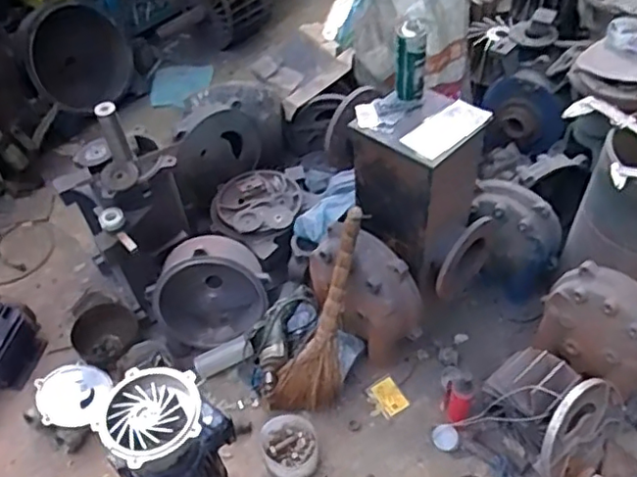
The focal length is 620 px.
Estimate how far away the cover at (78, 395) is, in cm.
169.2
